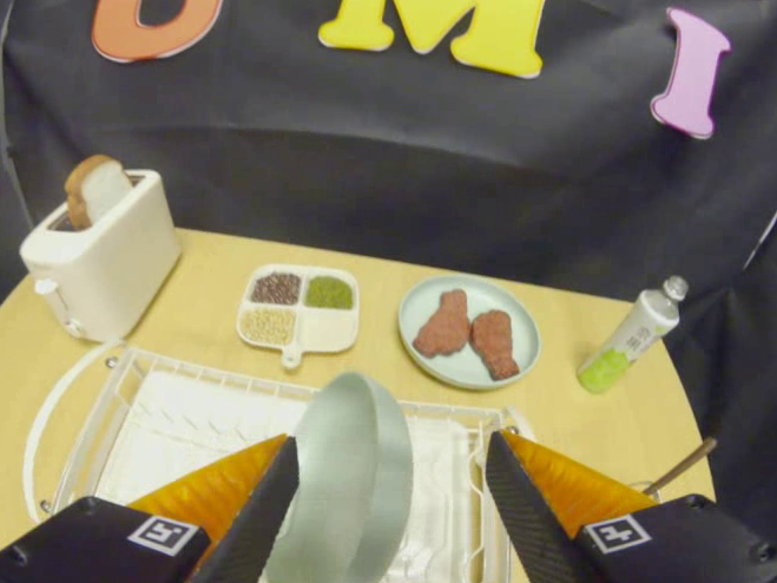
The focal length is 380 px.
Query: left or right: which way does the plate at pixel (459, 369) go to reach the white toaster at pixel (97, 267)?
Result: left
Query: To drag the white toaster at pixel (97, 267) across to the plate at pixel (459, 369), does it go up or down in the image?
Result: down
Query: Relative to the white toaster at pixel (97, 267), tell me if the small bottle at pixel (647, 322) is right or left in the image.
Result: right
